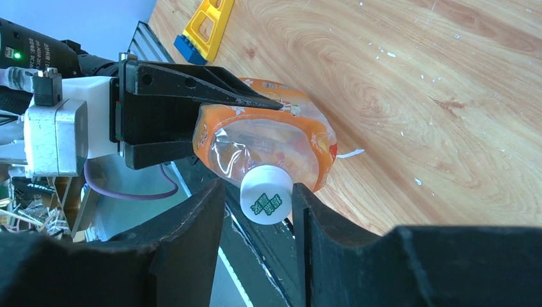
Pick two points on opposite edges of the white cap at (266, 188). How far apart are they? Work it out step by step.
True span ≈ 3.2 cm
Opposite edges: (264, 224), (268, 165)
Span in the image = √((268 - 264)² + (224 - 165)²) = 59 px
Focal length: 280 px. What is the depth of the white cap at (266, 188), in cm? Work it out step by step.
Distance from the camera = focal length × true span / span in the image = 280 × 3.2 / 59 = 15.2 cm
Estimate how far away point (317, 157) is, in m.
0.190
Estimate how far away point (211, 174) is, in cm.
43.0
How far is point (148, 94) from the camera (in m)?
0.208
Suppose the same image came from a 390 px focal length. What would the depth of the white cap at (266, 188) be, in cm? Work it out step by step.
Distance from the camera = focal length × true span / span in the image = 390 × 3.2 / 59 = 21.2 cm
